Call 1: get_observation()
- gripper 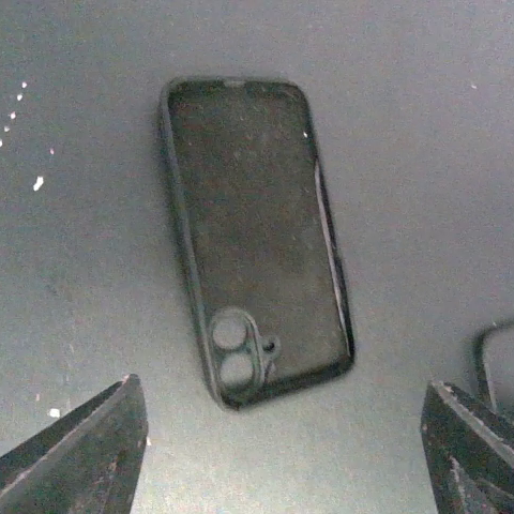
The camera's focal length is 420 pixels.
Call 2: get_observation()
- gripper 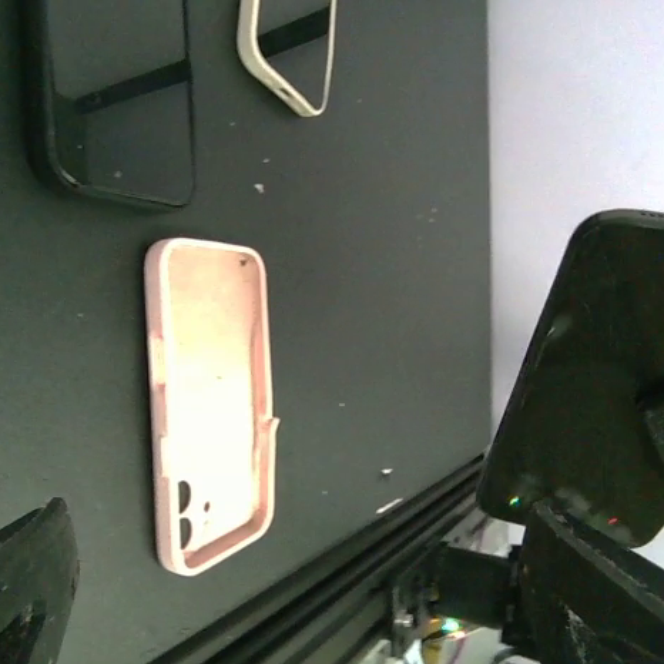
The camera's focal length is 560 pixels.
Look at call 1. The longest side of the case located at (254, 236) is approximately 15.4 centimetres.
